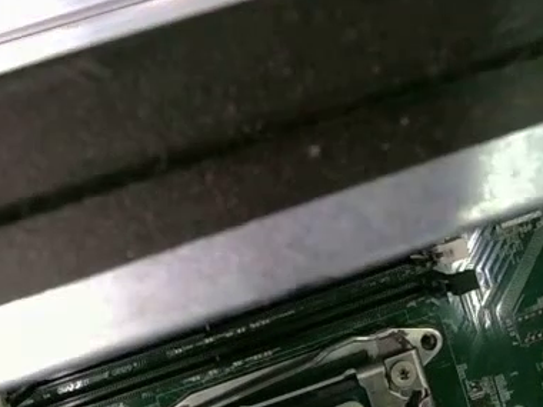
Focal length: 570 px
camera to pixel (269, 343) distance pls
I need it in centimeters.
around 18.3 cm

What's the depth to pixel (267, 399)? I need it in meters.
around 0.180 m

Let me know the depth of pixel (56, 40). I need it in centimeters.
around 20.2 cm

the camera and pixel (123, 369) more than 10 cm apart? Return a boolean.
true

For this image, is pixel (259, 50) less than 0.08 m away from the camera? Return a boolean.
true

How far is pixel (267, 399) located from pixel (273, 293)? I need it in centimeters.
around 15.4 cm

